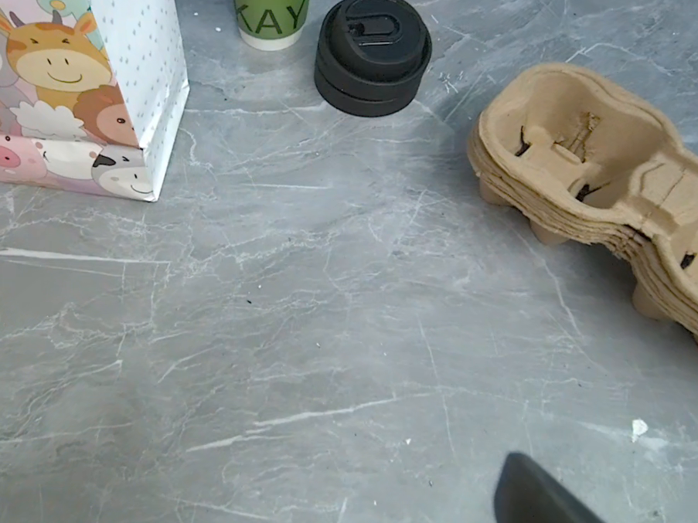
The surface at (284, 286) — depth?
Looks like 35.1 centimetres.
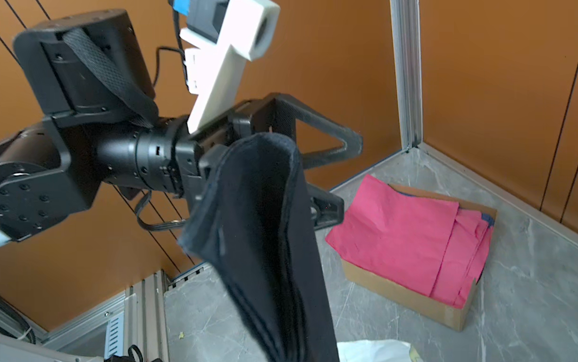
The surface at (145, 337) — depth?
Looks like 64.6 centimetres.
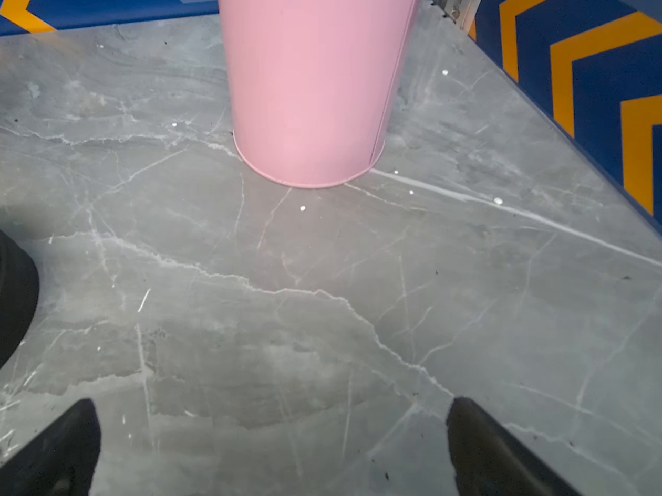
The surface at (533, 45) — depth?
Looks like 36.1 centimetres.
